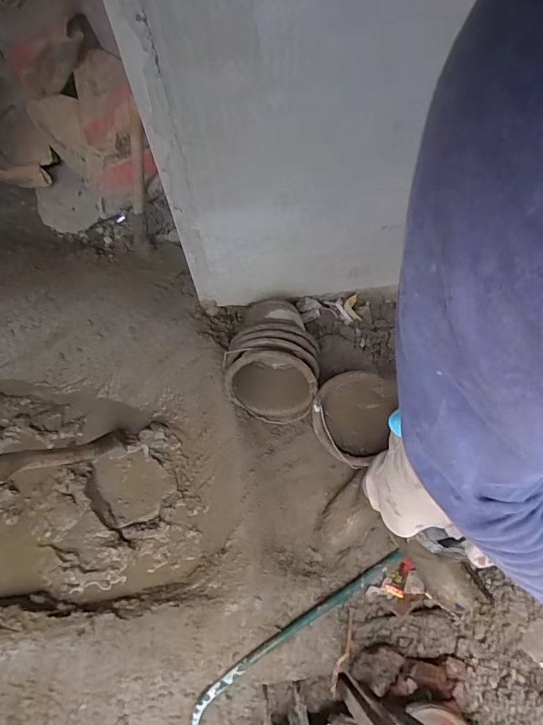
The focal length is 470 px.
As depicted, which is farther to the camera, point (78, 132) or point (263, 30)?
point (78, 132)

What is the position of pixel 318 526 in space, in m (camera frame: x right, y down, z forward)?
(0.131, 0.451, 1.284)

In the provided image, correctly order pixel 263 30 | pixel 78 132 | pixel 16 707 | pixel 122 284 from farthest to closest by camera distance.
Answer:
pixel 78 132 → pixel 122 284 → pixel 16 707 → pixel 263 30

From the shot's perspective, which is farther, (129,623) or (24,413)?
(24,413)

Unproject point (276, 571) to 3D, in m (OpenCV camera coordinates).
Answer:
(0.013, 0.537, 1.196)

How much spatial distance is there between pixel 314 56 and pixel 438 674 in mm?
1354

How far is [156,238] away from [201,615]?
117.5cm

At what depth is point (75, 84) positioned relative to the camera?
1560 mm

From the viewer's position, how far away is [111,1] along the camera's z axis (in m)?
0.640

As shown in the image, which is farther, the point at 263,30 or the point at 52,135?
the point at 52,135

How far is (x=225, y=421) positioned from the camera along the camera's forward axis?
1358 millimetres

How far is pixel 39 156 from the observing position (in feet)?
5.635

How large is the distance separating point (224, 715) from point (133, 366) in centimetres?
99.6

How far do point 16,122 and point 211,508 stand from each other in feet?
4.965

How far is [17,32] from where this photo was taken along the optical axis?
1490 mm

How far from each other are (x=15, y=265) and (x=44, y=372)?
0.380m

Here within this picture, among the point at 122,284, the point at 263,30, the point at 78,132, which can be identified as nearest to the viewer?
the point at 263,30

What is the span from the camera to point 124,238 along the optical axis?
1.579 meters

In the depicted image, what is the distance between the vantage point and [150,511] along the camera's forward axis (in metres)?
1.318

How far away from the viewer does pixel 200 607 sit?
3.761 ft

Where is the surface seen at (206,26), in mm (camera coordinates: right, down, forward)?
(-95, -492, 683)

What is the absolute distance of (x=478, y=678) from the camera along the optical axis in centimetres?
113.5

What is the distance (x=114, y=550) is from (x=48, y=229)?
116.7cm
